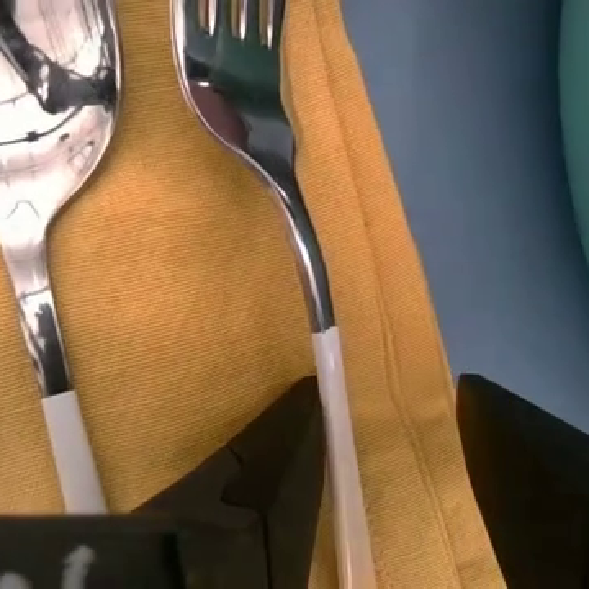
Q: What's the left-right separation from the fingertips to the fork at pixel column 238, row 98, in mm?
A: 28 mm left
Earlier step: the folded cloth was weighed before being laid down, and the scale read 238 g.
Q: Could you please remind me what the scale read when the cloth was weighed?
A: The scale read 238 g.
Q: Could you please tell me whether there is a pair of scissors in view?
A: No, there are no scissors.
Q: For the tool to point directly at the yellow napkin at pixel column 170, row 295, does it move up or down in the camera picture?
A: up
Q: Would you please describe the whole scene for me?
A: A spoon and a fork with shiny metal heads and pale handles lie on a mustard-yellow cloth. The cloth rests on a blue-grey surface, with the curved edge of a teal object at the right. Dark gripper fingers reach in from the bottom of the view.
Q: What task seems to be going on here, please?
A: Arranging or picking up cutlery.
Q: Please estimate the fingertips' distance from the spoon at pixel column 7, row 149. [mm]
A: around 81 mm
